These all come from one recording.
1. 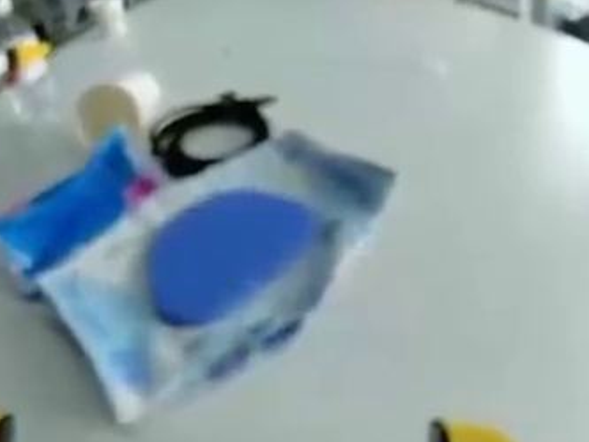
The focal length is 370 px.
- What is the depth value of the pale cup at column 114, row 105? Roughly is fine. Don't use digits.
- two hundred seventy-five millimetres
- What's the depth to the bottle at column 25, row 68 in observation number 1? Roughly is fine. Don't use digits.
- two hundred ninety-nine millimetres
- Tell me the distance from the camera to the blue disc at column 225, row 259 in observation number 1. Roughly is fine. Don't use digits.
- two hundred eight millimetres
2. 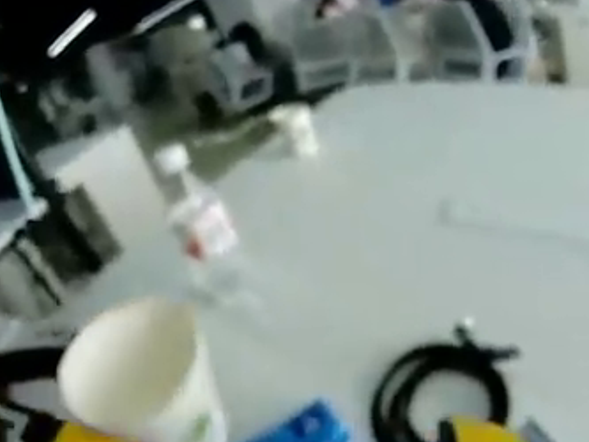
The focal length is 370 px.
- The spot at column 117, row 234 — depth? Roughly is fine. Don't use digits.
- one thousand eight hundred nine millimetres
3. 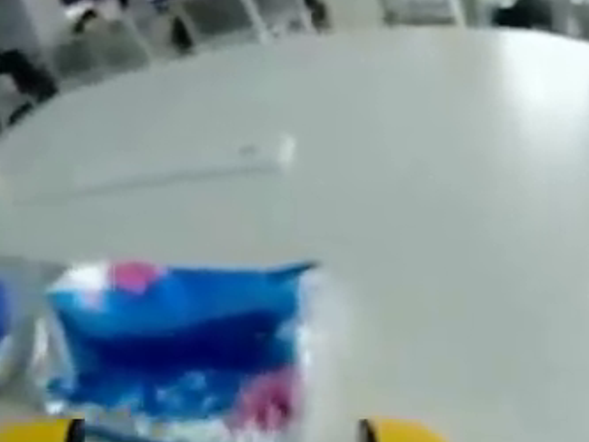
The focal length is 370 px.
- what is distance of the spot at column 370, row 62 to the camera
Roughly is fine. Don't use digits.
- five hundred thirteen millimetres
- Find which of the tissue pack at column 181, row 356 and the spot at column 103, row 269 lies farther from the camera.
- the spot at column 103, row 269
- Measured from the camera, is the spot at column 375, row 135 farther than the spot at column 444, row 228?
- yes
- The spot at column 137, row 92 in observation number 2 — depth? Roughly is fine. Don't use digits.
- four thousand six hundred ninety-six millimetres
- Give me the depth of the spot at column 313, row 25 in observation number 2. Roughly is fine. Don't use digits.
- two thousand four hundred thirty-six millimetres
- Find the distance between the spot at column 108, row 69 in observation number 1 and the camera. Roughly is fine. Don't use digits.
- four hundred eighty-seven millimetres
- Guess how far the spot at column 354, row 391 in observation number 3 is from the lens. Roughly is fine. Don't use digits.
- one hundred forty-eight millimetres
